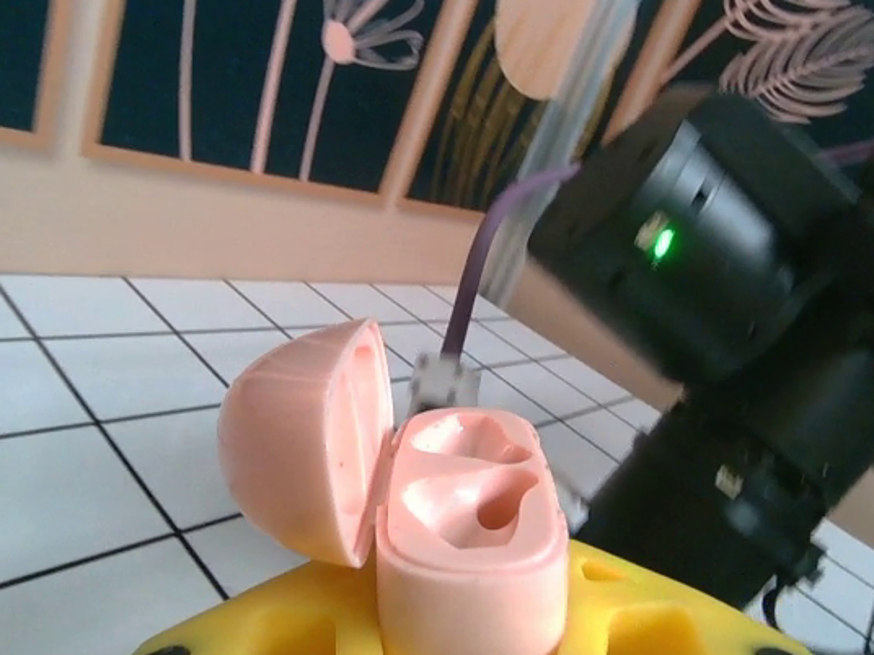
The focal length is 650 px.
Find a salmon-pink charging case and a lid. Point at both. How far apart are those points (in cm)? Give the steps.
Salmon-pink charging case: pixel (455, 502), depth ~ 7.5 cm
Lid: pixel (307, 421), depth ~ 6.6 cm
Offset across the image ~ 1.9 cm
Depth offset = 7.5 - 6.6 = 0.9 cm
Total distance = sqrt(offset across the image**2 + depth offset**2) = sqrt(1.9**2 + 0.9**2) = 2.1 cm
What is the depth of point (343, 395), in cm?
7.4
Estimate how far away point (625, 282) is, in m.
0.167
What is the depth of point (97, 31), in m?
0.455
